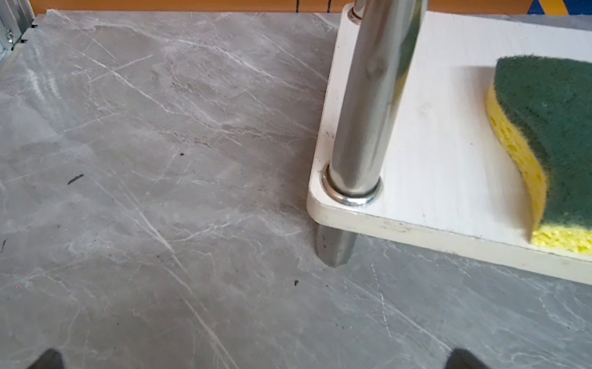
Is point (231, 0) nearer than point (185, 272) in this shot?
No

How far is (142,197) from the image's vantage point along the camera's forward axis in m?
0.267

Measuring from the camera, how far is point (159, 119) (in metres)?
0.313

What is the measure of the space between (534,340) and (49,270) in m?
0.282

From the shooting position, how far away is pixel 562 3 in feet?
1.582

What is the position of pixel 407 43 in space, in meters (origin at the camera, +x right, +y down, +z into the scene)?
(0.038, -0.047, 0.138)

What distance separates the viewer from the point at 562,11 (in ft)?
1.609

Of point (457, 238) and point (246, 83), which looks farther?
point (246, 83)

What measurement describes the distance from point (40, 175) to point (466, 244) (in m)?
0.280

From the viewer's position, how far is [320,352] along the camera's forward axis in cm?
21.9

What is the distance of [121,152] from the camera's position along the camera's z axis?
29.0 cm

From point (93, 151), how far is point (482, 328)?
28.2 centimetres

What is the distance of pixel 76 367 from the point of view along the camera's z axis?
20.2 cm

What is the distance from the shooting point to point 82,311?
21.8 cm

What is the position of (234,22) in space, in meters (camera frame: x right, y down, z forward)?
(-0.069, -0.167, 0.410)

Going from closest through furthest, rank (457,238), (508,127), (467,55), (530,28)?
(457,238) < (508,127) < (467,55) < (530,28)

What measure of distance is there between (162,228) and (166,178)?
0.040 m

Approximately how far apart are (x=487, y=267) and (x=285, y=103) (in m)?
0.187

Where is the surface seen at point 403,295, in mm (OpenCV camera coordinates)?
(61, 60, 243)

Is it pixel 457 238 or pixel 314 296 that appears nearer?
pixel 457 238

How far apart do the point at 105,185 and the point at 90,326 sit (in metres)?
0.095

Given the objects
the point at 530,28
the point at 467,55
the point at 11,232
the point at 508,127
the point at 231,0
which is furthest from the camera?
the point at 231,0

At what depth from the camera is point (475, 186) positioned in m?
0.209
